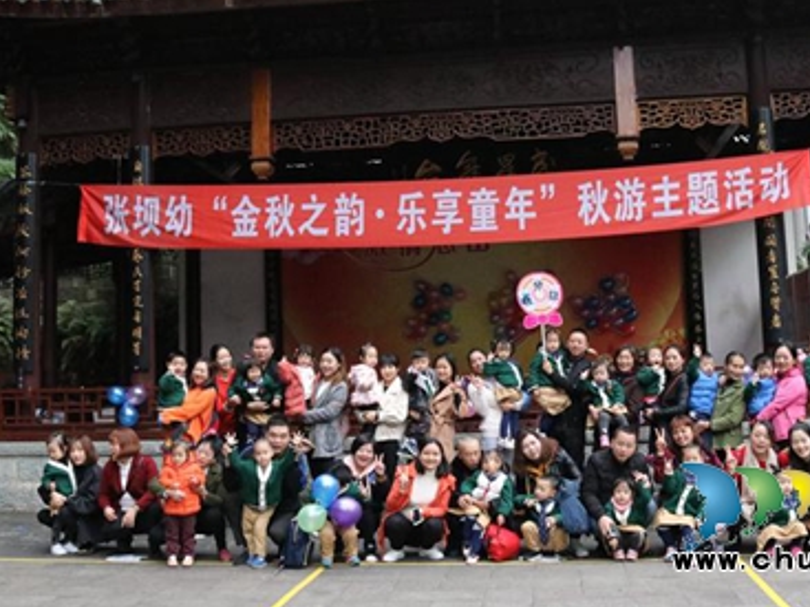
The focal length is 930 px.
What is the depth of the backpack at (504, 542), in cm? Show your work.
Endpoints: (495, 523), (495, 562)
Actual size ~ 27.1 cm
Size in pixels = 562 - 523 = 39 px
Distance = focal length * actual size / size in pixels = 930 * 27.1 / 39 = 646.2 cm
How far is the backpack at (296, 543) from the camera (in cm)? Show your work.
Endpoints: (295, 520), (283, 567)
Actual size ~ 33.7 cm
Size in pixels = sqrt((295 - 283)**2 + (567 - 520)**2) = 49 px
Distance = focal length * actual size / size in pixels = 930 * 33.7 / 49 = 639.6 cm
